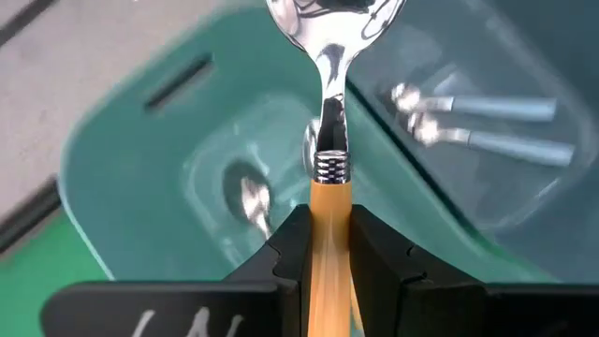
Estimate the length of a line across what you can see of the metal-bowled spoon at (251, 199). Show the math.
Actual span ≈ 4.2 cm
Opposite edges: (226, 199), (270, 199)
Span in pixels = 270 − 226 = 44 px
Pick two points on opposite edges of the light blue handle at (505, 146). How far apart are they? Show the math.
Actual span ≈ 8.9 cm
Opposite edges: (468, 141), (572, 156)
Span in pixels = √((572 − 468)² + (156 − 141)²) = 105 px
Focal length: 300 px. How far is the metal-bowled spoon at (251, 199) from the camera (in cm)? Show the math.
Depth = focal length × actual span / span in pixels = 300 × 4.2 / 44 = 28.6 cm
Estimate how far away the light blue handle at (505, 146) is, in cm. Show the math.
Depth = focal length × actual span / span in pixels = 300 × 8.9 / 105 = 25.4 cm
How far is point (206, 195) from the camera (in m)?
0.284
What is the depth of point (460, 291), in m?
0.041
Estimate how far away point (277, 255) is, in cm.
6.9
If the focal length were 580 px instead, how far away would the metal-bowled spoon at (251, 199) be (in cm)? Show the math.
Depth = focal length × actual span / span in pixels = 580 × 4.2 / 44 = 55.4 cm
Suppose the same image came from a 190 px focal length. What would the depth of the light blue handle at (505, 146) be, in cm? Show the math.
Depth = focal length × actual span / span in pixels = 190 × 8.9 / 105 = 16.1 cm
